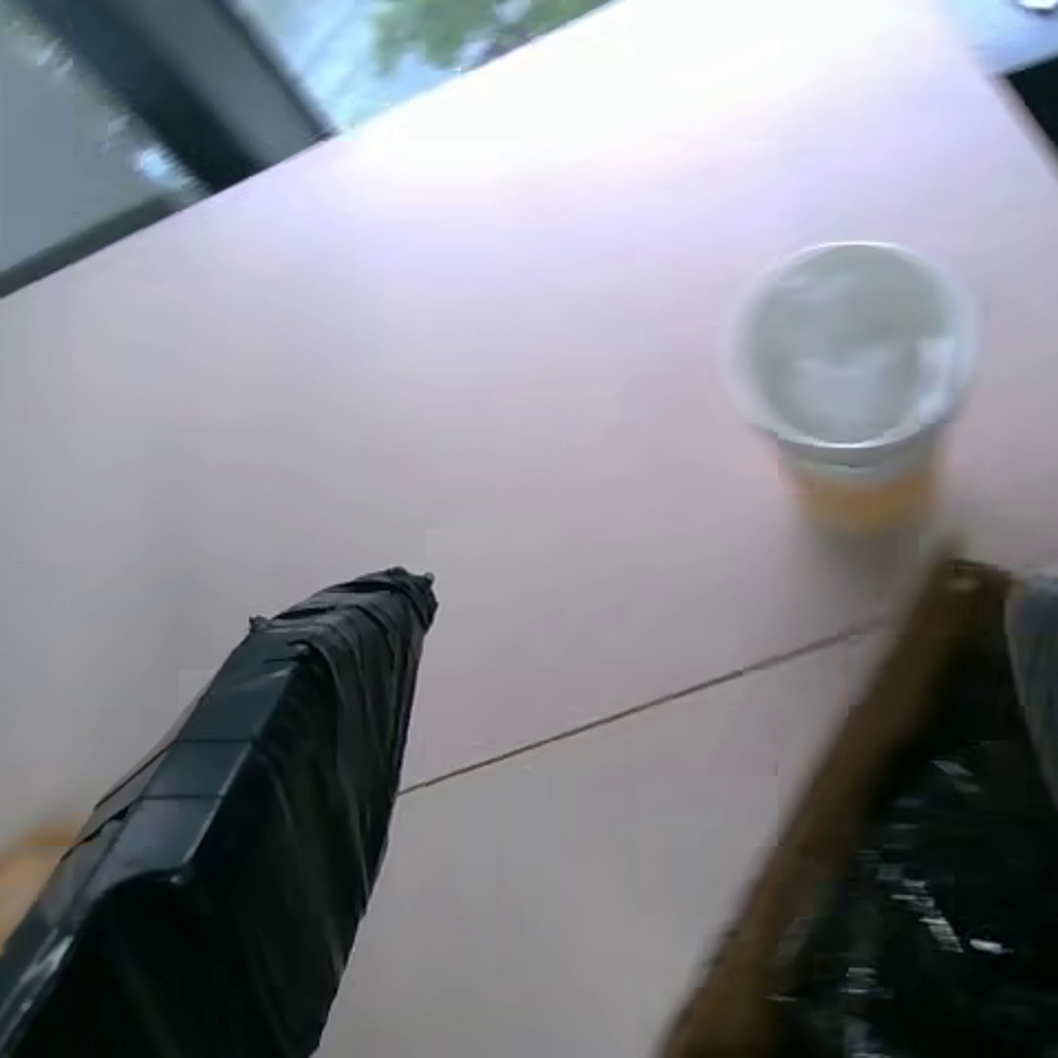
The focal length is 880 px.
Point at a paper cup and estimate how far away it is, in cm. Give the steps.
Location: (854, 331)
Edges: (732, 346), (953, 415)
Apparent size = sqrt((953 - 732)**2 + (415 - 346)**2) = 232 px
Real size ~ 7.5 cm
Depth = focal length * real size / apparent size = 880 * 7.5 / 232 = 28.4 cm
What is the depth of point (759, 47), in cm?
46.9
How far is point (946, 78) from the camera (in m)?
0.433
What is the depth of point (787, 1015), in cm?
28.1
